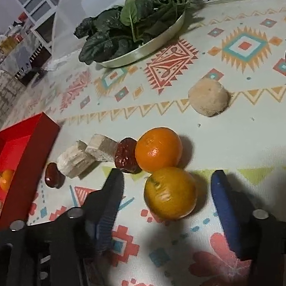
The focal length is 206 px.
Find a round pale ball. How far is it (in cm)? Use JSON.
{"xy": [208, 97], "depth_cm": 15.5}
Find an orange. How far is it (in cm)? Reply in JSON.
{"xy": [170, 193], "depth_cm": 11.1}
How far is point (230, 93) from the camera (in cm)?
17.2
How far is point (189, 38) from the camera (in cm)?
26.1
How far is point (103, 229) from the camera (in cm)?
7.6
